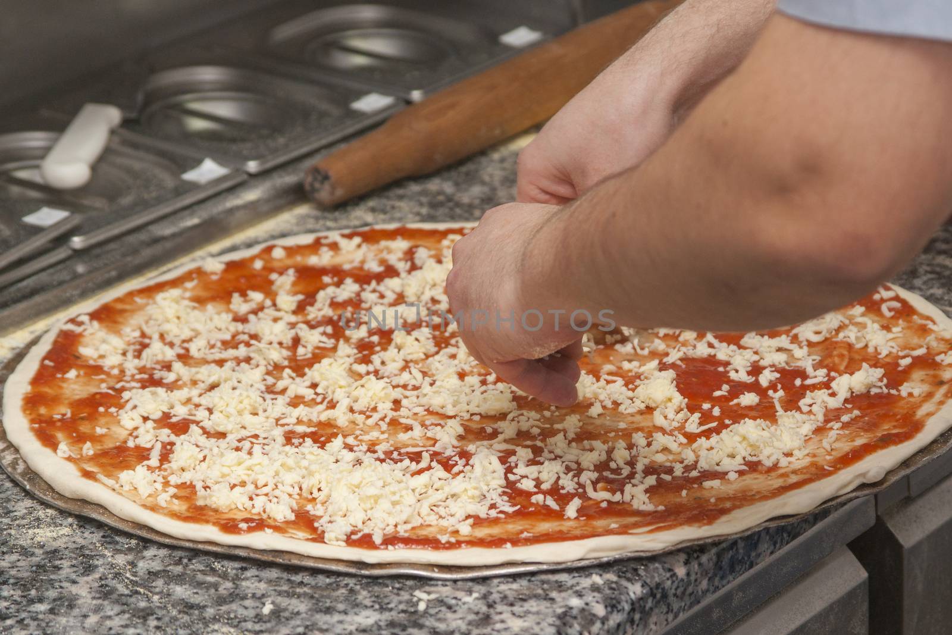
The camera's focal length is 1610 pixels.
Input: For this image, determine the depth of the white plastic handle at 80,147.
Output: 1.76 meters
